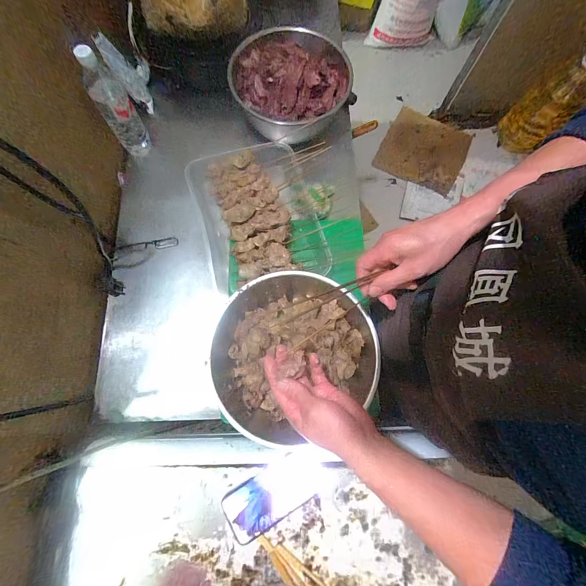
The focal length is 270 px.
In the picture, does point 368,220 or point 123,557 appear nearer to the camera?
point 123,557

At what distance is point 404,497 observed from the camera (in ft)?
0.973

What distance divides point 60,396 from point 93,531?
0.246 meters

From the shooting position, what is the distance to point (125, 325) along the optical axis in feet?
2.039

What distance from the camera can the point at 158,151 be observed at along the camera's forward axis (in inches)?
29.28

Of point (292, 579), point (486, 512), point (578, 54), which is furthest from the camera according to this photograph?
point (578, 54)

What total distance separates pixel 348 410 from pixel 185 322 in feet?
1.460

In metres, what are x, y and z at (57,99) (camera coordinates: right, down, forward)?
(-0.485, -0.399, 0.565)

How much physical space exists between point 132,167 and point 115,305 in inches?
14.53

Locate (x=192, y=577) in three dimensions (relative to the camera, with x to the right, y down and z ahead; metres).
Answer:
(-0.162, 0.458, 0.441)

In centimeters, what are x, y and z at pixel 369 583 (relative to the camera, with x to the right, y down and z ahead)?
(12.4, 47.2, 44.6)

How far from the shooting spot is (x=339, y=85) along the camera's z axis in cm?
69.3

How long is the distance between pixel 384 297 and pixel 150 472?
0.495m

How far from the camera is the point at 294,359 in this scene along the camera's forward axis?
1.303ft

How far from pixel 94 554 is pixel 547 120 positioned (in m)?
2.507

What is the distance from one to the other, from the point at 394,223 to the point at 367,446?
152.1cm

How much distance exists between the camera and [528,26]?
1.319 m

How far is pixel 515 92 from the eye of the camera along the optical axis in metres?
1.605

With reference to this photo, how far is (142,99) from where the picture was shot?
73.0cm

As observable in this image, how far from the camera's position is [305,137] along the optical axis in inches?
27.75

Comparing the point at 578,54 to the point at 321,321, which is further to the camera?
the point at 578,54

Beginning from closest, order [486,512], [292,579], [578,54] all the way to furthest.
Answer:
[486,512] → [292,579] → [578,54]
